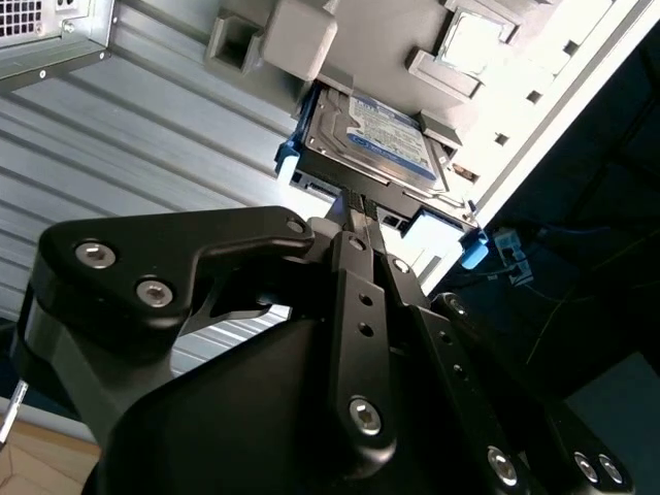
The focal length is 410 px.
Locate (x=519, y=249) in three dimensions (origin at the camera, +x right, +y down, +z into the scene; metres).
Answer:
(0.613, 0.011, 1.307)

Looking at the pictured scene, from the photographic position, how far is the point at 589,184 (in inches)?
46.67

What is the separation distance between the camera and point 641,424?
139.1cm

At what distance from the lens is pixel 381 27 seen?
296 mm

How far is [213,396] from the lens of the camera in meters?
0.064

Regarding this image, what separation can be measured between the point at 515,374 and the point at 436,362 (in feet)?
0.091

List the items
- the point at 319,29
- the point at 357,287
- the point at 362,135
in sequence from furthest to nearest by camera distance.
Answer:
the point at 362,135 → the point at 319,29 → the point at 357,287

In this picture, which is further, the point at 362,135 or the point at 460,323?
the point at 362,135

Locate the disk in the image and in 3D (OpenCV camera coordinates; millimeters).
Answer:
(382, 140), at (32, -63, 246)

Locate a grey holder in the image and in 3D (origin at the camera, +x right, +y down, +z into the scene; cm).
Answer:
[299,41], at (-1.3, -9.0, 17.9)

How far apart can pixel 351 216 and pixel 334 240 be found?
0.079ft

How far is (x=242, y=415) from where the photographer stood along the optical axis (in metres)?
0.064

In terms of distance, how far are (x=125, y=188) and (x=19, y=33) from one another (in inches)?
6.57

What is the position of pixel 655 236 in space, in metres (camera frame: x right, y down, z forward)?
(1.023, -0.028, 1.263)

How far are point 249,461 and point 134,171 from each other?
0.379 meters

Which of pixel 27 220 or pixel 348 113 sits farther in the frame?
pixel 27 220

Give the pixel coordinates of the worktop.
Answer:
[155, 134]

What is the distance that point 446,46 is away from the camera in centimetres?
29.0

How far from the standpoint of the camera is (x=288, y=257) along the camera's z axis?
0.110 metres

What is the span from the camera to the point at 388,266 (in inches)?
4.96
